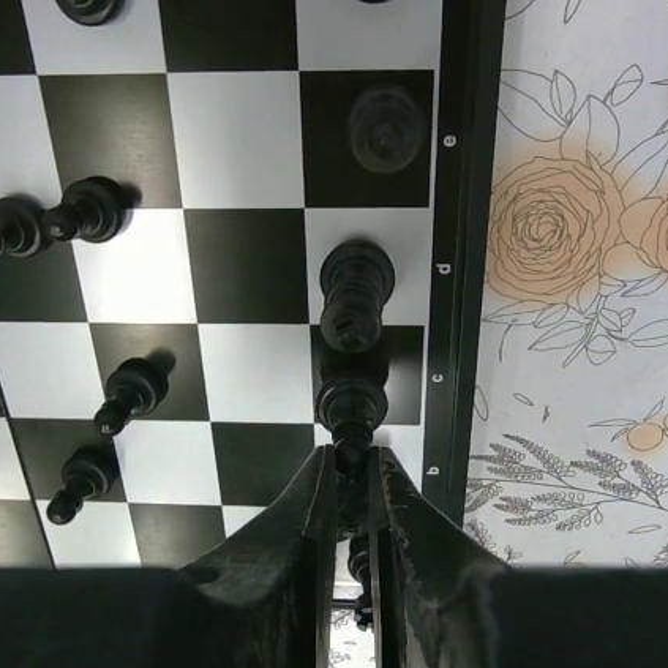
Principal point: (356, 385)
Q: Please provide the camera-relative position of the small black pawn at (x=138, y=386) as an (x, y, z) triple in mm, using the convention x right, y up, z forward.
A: [-62, 0, 176]
